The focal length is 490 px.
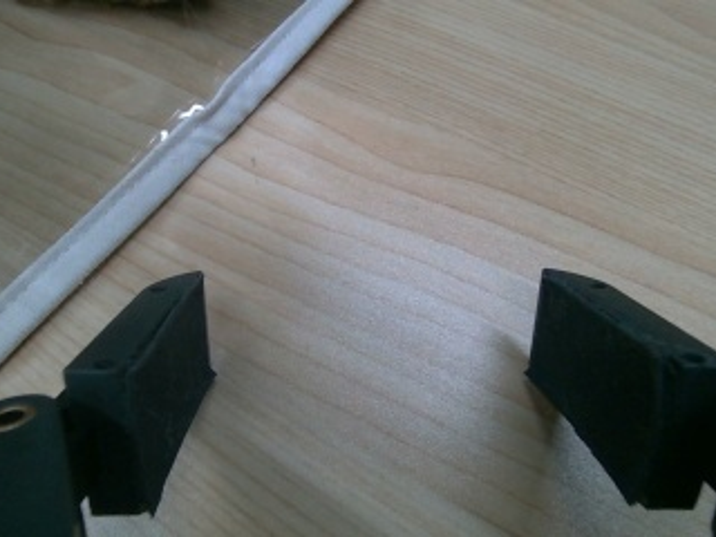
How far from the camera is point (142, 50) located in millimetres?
175

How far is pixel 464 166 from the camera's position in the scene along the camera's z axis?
15.0 cm

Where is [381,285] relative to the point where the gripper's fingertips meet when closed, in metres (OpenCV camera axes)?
(0.004, -0.002, 0.022)

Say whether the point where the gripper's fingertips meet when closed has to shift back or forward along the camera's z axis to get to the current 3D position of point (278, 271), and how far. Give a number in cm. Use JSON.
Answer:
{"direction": "forward", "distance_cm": 2.4}

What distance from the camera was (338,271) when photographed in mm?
136

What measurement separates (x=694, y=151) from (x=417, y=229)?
87mm

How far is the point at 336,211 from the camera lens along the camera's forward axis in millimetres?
145

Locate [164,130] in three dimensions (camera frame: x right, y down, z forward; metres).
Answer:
(-0.063, -0.045, 0.154)

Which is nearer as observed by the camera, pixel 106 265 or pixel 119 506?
pixel 119 506

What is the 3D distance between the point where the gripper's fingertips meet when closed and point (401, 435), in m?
0.04

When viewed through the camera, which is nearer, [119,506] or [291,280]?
[119,506]

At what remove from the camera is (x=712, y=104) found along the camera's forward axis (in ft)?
0.52

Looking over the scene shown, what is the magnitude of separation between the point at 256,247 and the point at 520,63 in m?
0.11

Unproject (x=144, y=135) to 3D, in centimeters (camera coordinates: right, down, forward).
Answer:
(-7.1, -4.4, 15.6)

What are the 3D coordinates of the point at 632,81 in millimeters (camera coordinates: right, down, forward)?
(88, -60, 162)

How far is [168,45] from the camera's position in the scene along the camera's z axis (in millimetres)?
175

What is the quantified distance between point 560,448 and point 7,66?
0.22 meters

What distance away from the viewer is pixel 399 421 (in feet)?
0.40

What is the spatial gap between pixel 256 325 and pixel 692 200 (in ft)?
0.42

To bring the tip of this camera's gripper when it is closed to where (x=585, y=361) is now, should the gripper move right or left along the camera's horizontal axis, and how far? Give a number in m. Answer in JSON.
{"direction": "right", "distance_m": 0.034}

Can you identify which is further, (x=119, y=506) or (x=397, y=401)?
(x=397, y=401)

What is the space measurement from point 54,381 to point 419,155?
12.3cm

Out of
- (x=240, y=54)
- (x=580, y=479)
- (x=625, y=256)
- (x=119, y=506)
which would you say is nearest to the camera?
(x=119, y=506)

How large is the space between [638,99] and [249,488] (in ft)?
0.53

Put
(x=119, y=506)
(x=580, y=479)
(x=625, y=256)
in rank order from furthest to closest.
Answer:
(x=625, y=256)
(x=580, y=479)
(x=119, y=506)

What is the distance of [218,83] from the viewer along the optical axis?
17.0 centimetres

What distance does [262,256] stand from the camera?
13.9 cm
